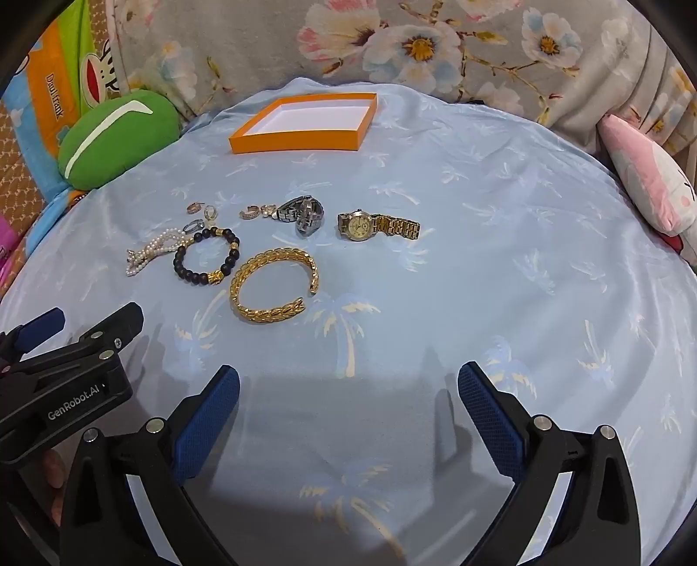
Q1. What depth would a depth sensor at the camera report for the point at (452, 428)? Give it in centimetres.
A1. The point at (452, 428) sits about 10.9 cm away.

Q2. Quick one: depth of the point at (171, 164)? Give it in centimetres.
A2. Around 36.5 cm.

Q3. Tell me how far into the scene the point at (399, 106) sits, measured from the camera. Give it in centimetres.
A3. 42.3 cm from the camera.

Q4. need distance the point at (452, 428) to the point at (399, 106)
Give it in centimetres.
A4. I get 52.8 cm.

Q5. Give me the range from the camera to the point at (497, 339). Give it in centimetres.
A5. Maybe 14.1 cm.

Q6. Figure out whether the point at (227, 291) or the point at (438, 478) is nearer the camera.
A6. The point at (438, 478), I think.

